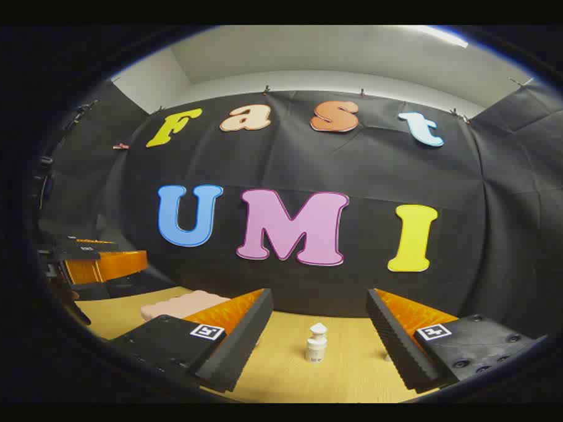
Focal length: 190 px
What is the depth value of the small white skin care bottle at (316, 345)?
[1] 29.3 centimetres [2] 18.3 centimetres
1
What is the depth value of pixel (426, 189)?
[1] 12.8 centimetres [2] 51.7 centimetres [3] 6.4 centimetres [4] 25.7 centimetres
2
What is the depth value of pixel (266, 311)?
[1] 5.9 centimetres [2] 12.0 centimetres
2
